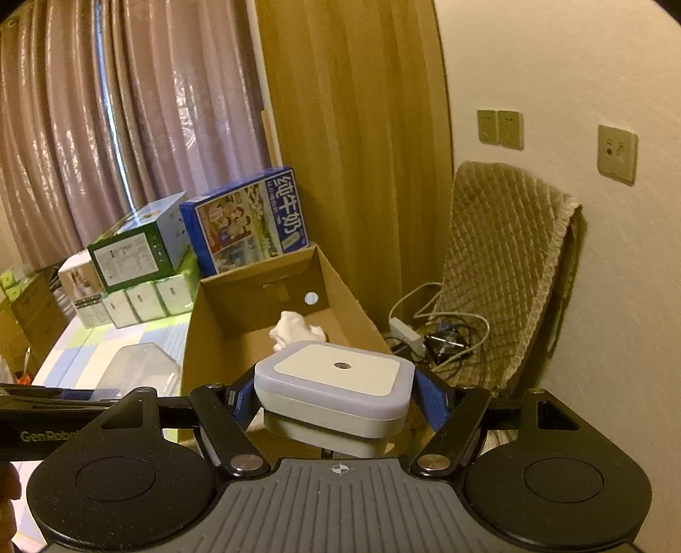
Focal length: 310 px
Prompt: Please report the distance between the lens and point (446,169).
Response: Depth: 887 mm.

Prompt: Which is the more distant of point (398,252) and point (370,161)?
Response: Point (398,252) is the farther one.

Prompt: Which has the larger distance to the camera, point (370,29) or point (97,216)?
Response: It would be point (97,216).

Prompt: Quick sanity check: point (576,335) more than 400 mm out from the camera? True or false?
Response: True.

